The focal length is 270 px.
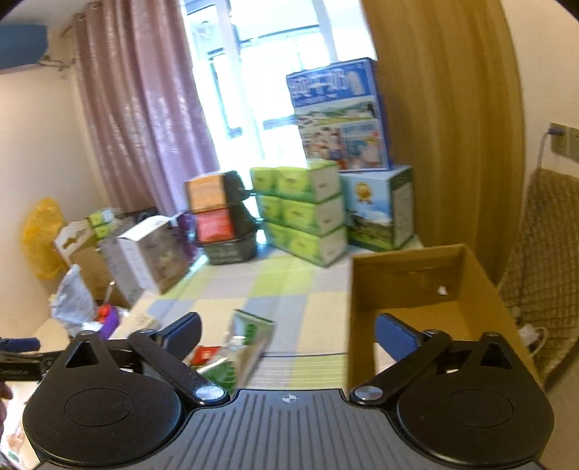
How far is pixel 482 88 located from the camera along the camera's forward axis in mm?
542

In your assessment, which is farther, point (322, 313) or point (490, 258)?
point (490, 258)

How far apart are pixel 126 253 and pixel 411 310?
30.27 inches

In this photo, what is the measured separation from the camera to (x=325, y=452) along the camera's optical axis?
1.59 inches

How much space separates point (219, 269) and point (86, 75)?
6.675 feet

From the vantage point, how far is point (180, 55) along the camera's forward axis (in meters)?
1.27

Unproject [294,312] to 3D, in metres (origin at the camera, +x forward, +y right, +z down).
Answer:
(0.566, 0.015, 0.132)

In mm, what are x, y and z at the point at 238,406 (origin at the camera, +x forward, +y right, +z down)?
(53, -11, 35)

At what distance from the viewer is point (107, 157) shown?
5.523ft

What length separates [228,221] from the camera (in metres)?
0.73

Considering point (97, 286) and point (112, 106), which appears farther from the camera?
point (112, 106)

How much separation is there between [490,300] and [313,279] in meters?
0.41

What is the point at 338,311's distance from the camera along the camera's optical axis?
0.54 metres

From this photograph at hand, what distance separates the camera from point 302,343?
48.4 cm

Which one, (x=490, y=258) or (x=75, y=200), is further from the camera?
(x=75, y=200)

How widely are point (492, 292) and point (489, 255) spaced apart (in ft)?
2.24

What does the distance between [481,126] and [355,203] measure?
48.9cm

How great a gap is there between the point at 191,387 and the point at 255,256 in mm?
757

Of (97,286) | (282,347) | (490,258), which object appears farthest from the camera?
(97,286)

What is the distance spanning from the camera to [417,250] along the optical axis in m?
0.43

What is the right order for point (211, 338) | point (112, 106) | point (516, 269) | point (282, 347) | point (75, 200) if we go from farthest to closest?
point (75, 200), point (112, 106), point (516, 269), point (211, 338), point (282, 347)

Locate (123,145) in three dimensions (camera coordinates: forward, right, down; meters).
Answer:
(1.610, -1.195, -0.763)

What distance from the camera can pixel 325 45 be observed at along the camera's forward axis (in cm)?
126.2
